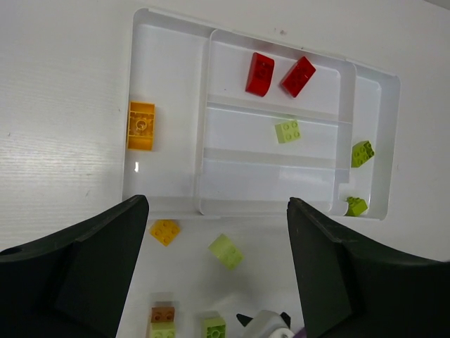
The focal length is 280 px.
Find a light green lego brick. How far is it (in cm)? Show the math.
Position in the image: (214, 327)
Opposite edges: (202, 327), (225, 327)
Size in pixels = 225 − 202 = 23 px
Real size ≈ 3.5 cm
Depth = focal length × real size / size in pixels = 280 × 3.5 / 23 = 42.6 cm
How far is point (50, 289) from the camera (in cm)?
7.0
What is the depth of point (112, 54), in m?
0.369
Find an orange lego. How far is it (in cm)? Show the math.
Position in the image: (164, 230)
Opposite edges: (155, 221), (174, 237)
Size in pixels = √((174 − 155)² + (237 − 221)²) = 25 px
Real size ≈ 3.5 cm
Depth = focal length × real size / size in pixels = 280 × 3.5 / 25 = 39.2 cm
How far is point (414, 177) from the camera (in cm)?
58.0
